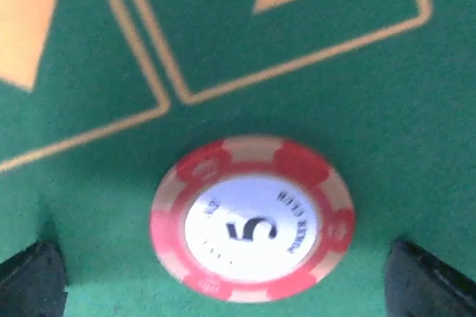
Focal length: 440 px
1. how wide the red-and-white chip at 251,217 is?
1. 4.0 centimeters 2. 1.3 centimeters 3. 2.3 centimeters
1.
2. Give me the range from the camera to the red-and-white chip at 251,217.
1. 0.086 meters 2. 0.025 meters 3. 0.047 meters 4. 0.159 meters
1.
